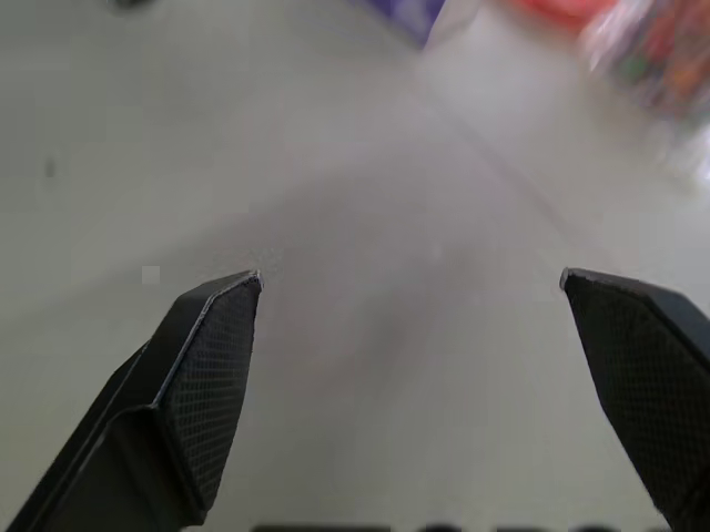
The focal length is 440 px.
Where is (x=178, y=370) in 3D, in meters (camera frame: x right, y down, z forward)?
(-0.025, 0.015, 0.062)

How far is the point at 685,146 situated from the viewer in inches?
13.70

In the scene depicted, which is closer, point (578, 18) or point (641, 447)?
point (641, 447)

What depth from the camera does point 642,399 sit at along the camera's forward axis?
7.1 centimetres

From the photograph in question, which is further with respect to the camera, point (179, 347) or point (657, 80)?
point (657, 80)

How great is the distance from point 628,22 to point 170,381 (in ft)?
1.336

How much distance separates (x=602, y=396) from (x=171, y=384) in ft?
0.258

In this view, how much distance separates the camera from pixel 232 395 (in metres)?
0.081

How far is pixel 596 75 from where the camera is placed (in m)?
0.359

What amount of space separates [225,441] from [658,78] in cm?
42.1

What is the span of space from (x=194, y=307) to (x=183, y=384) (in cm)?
1.5

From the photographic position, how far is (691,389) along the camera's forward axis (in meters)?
0.064

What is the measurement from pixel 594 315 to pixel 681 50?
1.172 feet

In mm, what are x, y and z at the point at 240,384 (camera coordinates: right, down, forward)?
(-22, 23, 86)

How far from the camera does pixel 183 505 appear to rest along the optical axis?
0.064m

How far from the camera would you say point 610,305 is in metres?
0.081

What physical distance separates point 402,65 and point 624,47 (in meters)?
0.180

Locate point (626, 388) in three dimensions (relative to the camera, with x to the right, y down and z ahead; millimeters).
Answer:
(49, 22, 76)

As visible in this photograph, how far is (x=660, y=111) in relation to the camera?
359 mm

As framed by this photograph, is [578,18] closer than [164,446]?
No

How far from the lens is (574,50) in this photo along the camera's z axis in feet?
1.158
